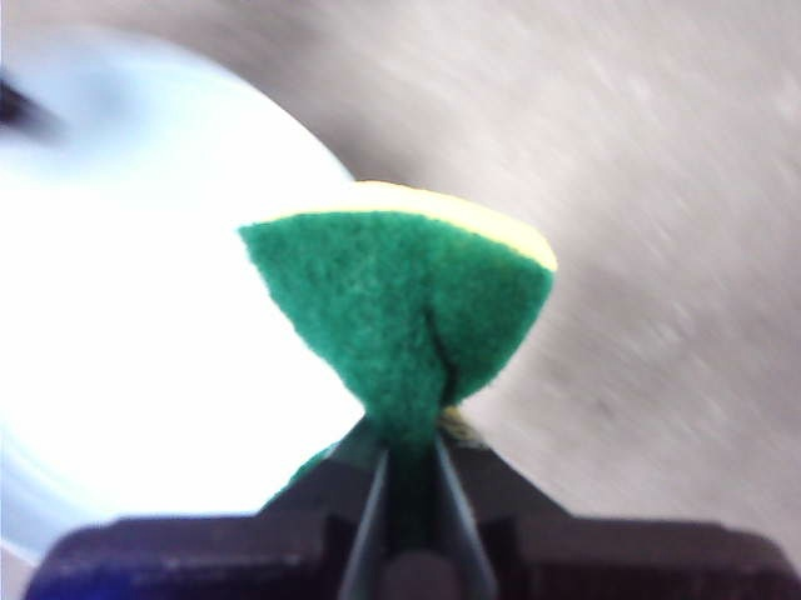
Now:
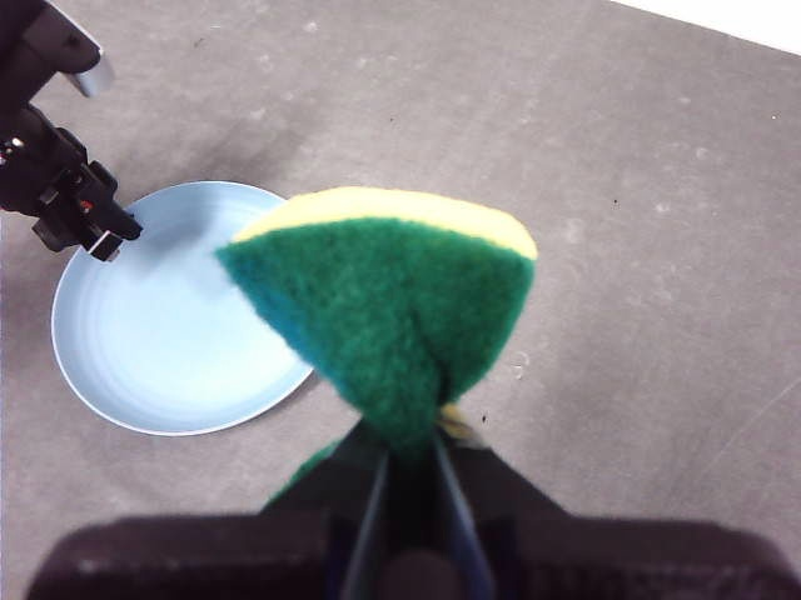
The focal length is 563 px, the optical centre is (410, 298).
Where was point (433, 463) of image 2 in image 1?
on the gripper
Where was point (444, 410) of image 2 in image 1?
on the gripper
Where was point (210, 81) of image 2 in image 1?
out of view
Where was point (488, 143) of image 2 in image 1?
out of view
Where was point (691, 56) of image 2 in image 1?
out of view
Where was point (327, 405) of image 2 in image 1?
hidden
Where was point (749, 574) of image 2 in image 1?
on the gripper
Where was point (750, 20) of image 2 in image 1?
out of view
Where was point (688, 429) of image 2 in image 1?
out of view
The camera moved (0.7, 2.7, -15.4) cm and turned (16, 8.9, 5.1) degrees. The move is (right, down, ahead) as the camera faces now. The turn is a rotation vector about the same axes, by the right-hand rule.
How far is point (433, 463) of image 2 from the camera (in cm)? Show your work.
Same point in image 1: it moves with the camera, so can't triangulate
Estimated depth ≈ 10.2 cm
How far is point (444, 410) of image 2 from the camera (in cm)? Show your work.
Same point in image 1: it moves with the camera, so can't triangulate
Estimated depth ≈ 11.6 cm
